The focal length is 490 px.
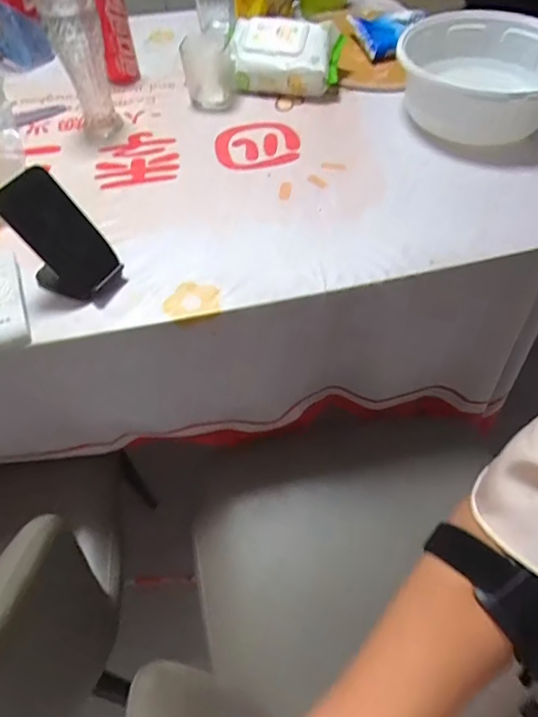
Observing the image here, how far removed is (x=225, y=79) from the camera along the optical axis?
0.773 m

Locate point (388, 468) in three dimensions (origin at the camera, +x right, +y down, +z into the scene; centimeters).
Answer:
(18.6, 17.1, 75.7)

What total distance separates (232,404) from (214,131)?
1.386ft

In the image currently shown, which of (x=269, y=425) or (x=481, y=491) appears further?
(x=269, y=425)

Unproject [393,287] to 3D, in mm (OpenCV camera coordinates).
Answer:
(142, -81, 558)

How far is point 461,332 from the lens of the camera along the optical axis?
658 millimetres

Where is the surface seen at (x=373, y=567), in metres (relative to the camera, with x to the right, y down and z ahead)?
(0.149, 0.298, 0.695)

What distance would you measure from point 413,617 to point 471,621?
0.027 metres

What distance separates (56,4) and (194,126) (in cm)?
22.3

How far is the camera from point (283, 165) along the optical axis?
66.6 centimetres

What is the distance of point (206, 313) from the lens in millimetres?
514

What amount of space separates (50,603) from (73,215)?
0.469 m

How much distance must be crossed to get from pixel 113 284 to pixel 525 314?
50.5 cm

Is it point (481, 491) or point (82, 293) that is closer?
point (481, 491)

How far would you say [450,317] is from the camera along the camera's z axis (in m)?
0.628

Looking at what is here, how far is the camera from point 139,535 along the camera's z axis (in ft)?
3.493

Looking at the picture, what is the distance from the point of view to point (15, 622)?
594 millimetres

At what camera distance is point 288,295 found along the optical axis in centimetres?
53.3

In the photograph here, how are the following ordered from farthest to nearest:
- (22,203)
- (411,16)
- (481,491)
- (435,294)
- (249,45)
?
(411,16) > (249,45) > (435,294) > (22,203) > (481,491)

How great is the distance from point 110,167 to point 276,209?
252mm

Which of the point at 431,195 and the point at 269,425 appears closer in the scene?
the point at 431,195

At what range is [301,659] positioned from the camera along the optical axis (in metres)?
0.637

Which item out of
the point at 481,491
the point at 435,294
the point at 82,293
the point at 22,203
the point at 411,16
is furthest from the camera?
the point at 411,16
